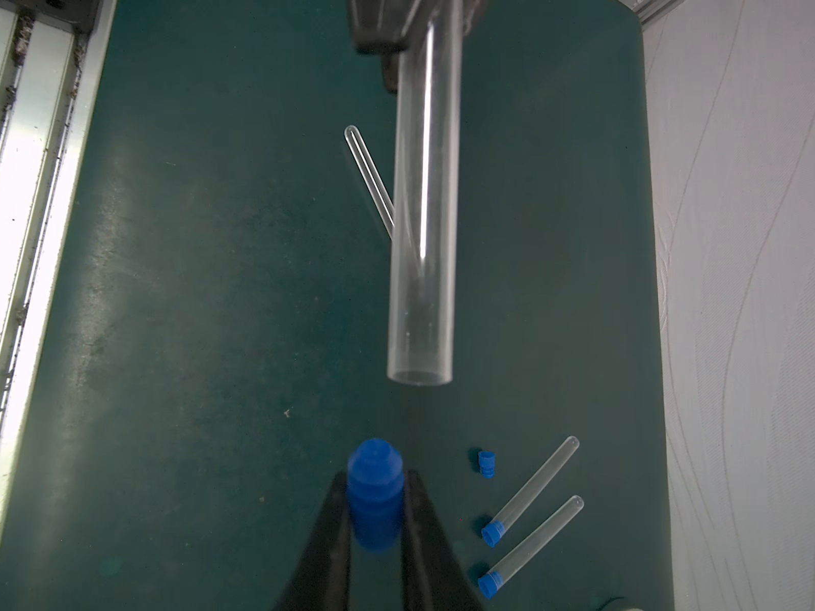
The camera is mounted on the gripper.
> quick check: the loose stopper at [484, 463] or the blue stopper at [376, 491] closer to cam?
blue stopper
> Tell me the distance from the viewpoint to the empty tube at [368, 175]. (Unit: cm) Roughly is fine. Just the number.
34
